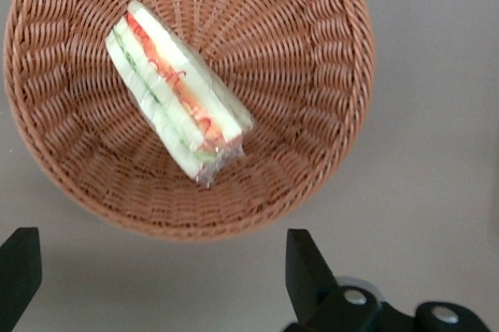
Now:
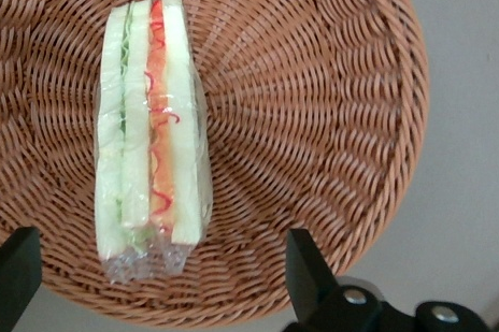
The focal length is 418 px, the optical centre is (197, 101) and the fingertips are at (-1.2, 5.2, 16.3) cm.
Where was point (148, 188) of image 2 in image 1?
[193, 122]
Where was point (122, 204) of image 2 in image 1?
[184, 141]
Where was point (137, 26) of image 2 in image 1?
[125, 37]
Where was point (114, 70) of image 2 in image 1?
[130, 73]
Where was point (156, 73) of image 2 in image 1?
[154, 56]
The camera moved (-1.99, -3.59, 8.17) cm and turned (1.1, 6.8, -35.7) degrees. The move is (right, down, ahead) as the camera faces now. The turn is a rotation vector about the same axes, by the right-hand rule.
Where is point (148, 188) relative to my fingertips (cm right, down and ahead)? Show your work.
In image 1: (193, 122)
Lens distortion: small
With the camera's turn undone = (193, 122) rotated by (-1.1, -6.8, 35.7) degrees = (132, 108)
Parallax in y = 108 - 188 = -80 px
Pixels from centre = 108 - 101 = 7 px
Depth = (focal length × move down - pixels from centre × move ahead) / parallax = (418 × (-3.59) - 7 × 8.17) / (-80) = (-1500.62 - 57.19) / (-80) = -1557.81 / (-80) = 19.5 cm
Right of the camera = (x - centre x) × depth / focal length = (148 - 197) × 19.5 / 418 = -2.3 cm
Down from the camera = (y - centre y) × depth / focal length = (188 - 101) × 19.5 / 418 = 4.1 cm
Offset = (right, down, depth) - fingertips = (-2.3, 4.1, 19.5) - (-1.2, 5.2, 16.3) = (-1.1, -1.1, 3.2) cm
Between the fingers? no
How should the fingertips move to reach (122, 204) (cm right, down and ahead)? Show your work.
In image 1: (184, 141)
Lens distortion: small
With the camera's turn undone = (184, 141) rotated by (-1.1, -6.8, 35.7) degrees = (113, 119)
Parallax in y = 119 - 204 = -85 px
Pixels from centre = 119 - 101 = 18 px
Depth = (focal length × move down - pixels from centre × move ahead) / parallax = (418 × (-3.59) - 18 × 8.17) / (-85) = (-1500.62 - 147.06) / (-85) = -1647.68 / (-85) = 19.4 cm
Right of the camera = (x - centre x) × depth / focal length = (122 - 197) × 19.4 / 418 = -3.5 cm
Down from the camera = (y - centre y) × depth / focal length = (204 - 101) × 19.4 / 418 = 4.8 cm
Offset = (right, down, depth) - fingertips = (-3.5, 4.8, 19.4) - (-1.2, 5.2, 16.3) = (-2.3, -0.4, 3.1) cm
Between the fingers? no
